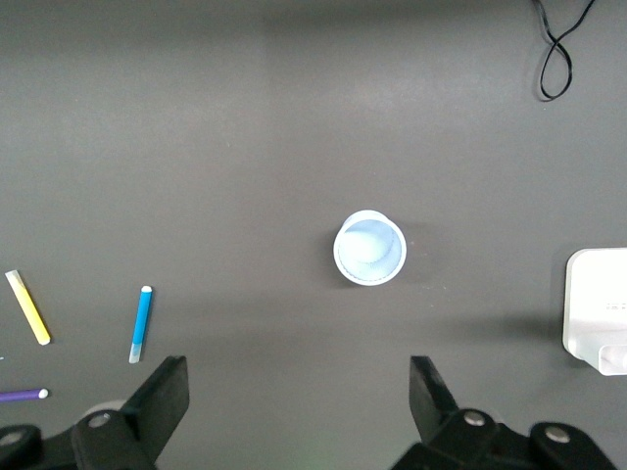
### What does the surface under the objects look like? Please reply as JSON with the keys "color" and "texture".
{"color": "grey", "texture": "smooth and plain"}

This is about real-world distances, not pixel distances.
### What's the straight distance from the spot at (382,254) over to the spot at (431,324)?
144 millimeters

### Can you estimate how far the point at (598,308) is from the pale blue cup at (369,247)?
349 millimeters

### depth from camera for the point at (598,308)
552 millimeters

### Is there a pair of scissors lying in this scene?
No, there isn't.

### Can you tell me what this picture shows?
A white cup sits on a grey surface with yellow, blue and purple pen-like sticks to the left, a white plastic object at the right, a black cord at the top, and black gripper fingers at the bottom edge.

